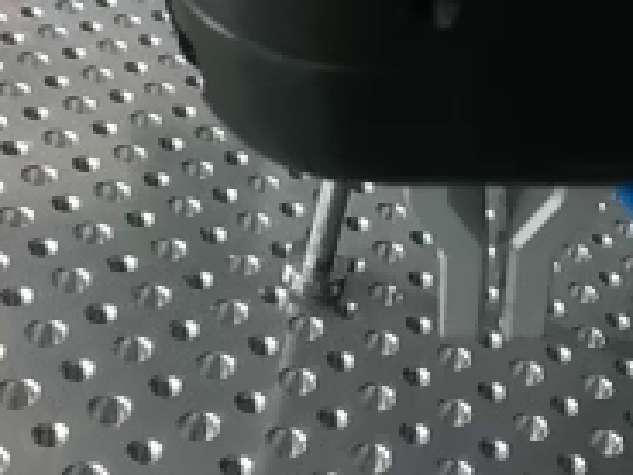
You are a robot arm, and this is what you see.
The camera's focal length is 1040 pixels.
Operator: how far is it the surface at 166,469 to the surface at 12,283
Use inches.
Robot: 2.7 in
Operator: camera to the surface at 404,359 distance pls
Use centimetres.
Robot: 26.9 cm
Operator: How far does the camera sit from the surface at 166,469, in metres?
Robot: 0.228 m
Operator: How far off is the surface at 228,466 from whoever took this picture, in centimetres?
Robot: 23.5 cm
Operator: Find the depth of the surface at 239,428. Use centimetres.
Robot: 24.1 cm
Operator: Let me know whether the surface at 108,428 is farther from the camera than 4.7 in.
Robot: yes
